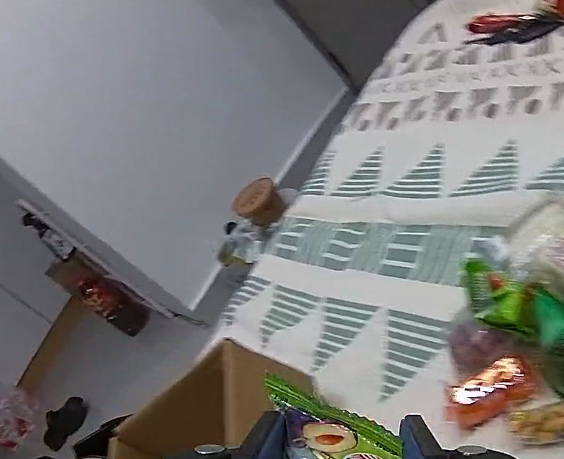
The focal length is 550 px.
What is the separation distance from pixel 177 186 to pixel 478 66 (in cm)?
109.4

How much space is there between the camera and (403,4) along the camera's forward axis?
1.387 meters

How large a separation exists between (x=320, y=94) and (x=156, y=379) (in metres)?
1.034

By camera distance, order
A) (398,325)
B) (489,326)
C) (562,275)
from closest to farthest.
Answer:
(562,275)
(489,326)
(398,325)

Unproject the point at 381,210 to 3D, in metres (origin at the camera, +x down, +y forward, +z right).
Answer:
(-0.019, 0.501, 0.091)

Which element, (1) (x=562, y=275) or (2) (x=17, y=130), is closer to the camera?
(1) (x=562, y=275)

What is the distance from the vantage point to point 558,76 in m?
0.441

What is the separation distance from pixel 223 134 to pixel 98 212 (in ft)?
1.401

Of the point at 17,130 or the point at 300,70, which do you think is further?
the point at 300,70

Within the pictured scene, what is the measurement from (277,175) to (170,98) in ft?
1.337

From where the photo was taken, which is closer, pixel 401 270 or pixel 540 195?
pixel 540 195

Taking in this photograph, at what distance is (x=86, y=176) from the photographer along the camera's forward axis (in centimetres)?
137.3

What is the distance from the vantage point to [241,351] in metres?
0.344

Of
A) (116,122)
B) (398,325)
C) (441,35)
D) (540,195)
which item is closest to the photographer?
(540,195)

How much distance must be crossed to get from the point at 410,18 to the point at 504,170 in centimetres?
114.7

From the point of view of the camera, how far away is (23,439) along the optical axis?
2075 mm

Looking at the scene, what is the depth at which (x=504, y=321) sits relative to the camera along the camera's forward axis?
0.288 metres

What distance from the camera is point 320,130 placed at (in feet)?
5.760

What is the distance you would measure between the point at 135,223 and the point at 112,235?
7.2cm

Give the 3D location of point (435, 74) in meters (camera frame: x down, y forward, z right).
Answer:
(-0.178, 0.588, 0.168)

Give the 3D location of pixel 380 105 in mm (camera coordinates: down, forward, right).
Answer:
(-147, 630, 113)

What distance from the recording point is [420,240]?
43.8 centimetres

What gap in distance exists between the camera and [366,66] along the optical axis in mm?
1698
